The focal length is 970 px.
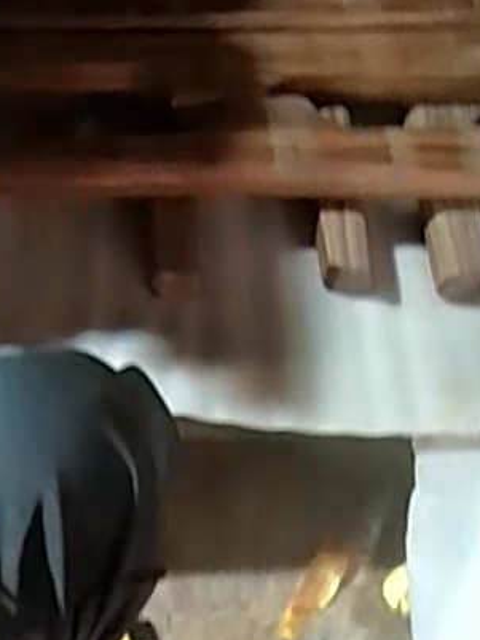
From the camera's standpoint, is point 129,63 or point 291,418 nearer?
point 291,418

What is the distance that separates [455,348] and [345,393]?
11.4 centimetres

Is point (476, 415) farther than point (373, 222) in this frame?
No

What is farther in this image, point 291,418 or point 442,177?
point 442,177

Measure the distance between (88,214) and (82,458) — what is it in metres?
0.45

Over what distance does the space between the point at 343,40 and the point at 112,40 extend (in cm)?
21.4

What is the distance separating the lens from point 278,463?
2.881ft

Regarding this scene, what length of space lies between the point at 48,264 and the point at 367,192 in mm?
283

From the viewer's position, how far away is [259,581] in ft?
2.82

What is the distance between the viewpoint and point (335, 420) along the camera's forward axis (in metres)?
0.75

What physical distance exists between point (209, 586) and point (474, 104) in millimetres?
511

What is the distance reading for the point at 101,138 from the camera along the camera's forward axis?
82.8cm

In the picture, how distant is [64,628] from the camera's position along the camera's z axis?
1.275 ft

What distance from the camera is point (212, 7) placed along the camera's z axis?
2.945 ft

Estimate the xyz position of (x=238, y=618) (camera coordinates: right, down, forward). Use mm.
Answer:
(-1, 260, 835)

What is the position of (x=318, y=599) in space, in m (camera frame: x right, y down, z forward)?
(0.069, 0.246, 0.846)

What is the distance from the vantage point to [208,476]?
2.918 feet

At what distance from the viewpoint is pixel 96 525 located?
0.39 meters

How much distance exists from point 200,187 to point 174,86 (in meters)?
0.11

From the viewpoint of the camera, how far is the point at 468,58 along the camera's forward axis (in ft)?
3.01

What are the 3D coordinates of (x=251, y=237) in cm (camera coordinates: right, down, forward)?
(1.0, -7.2, 84.9)
